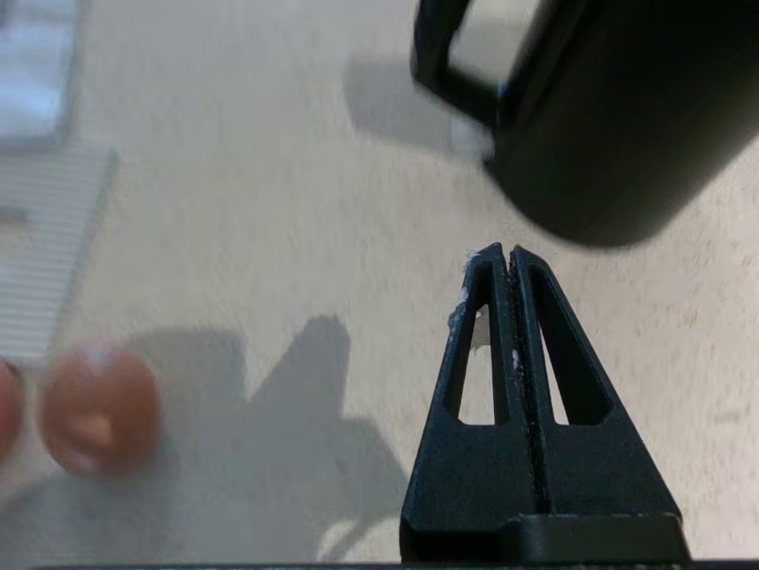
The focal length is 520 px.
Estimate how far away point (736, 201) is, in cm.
35.1
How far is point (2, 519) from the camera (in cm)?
22.9
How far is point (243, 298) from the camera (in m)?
0.278
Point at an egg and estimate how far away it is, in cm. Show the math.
Location: (99, 399)
Opposite edges: (99, 344), (99, 476)
Apparent size = 476 − 344 = 132 px
Actual size ≈ 5.8 cm
Depth = focal length × actual size ÷ apparent size = 520 × 5.8 ÷ 132 = 22.8 cm
